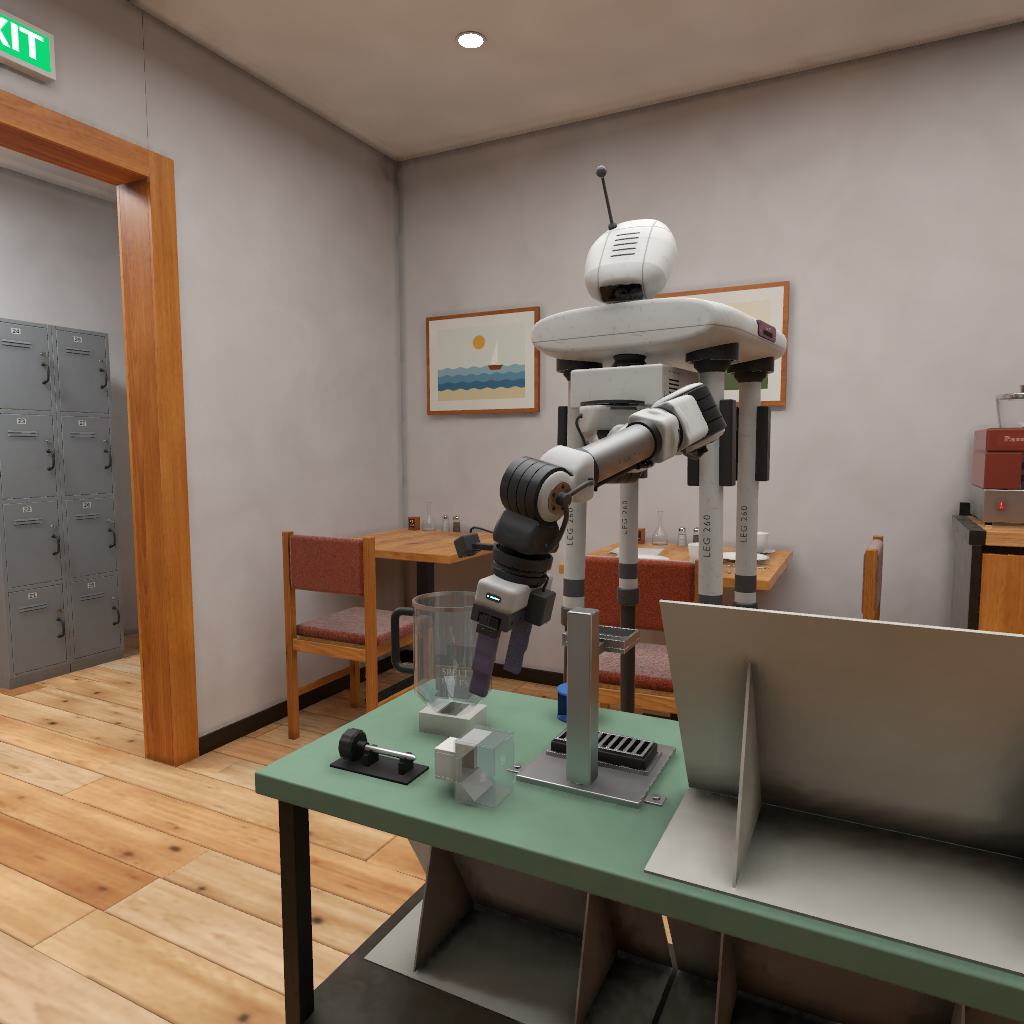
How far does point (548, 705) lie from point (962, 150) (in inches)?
106.31

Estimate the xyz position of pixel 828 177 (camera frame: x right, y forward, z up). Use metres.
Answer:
(1.249, 2.804, 1.321)

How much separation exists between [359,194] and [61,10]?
1419 mm

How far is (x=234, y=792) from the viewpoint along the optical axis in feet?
8.004

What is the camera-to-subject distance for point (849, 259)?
110.00 inches

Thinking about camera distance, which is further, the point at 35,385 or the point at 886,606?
the point at 35,385

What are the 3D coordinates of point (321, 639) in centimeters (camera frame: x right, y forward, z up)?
(-75.8, 282.6, -50.7)

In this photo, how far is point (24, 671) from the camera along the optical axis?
11.581ft

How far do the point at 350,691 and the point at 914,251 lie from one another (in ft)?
9.647

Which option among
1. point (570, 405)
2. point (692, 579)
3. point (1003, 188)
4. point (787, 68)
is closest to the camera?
point (570, 405)

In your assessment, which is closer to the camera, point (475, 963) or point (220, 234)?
point (475, 963)

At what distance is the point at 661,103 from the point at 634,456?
2.818 m

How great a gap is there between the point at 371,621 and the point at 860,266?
233.5 centimetres

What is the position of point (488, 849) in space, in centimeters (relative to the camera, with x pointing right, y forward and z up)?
(-2.5, 76.5, -36.4)

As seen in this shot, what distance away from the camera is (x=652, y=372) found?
1.345 metres

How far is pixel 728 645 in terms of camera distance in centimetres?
71.0

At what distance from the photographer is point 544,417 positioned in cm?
344.2

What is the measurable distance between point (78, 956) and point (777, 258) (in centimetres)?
320.7

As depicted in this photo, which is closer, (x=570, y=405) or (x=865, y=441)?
(x=570, y=405)

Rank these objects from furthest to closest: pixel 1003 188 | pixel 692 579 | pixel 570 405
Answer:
pixel 1003 188 → pixel 692 579 → pixel 570 405

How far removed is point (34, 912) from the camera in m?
1.810

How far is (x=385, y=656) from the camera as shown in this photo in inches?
148.67

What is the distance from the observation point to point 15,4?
206.5 centimetres
